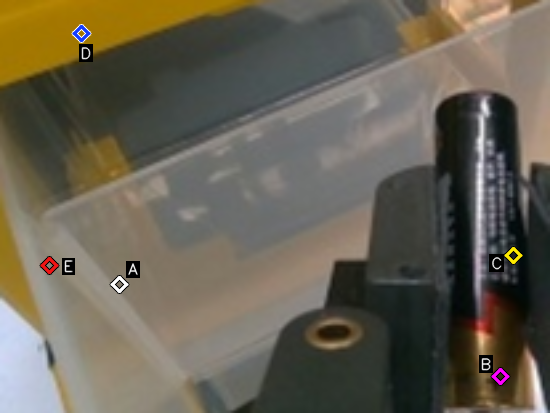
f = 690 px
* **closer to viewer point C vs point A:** point C
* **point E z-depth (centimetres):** 10.6
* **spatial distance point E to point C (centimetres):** 6.6
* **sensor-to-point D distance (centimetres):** 11.1
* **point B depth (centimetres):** 8.7
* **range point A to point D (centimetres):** 4.5
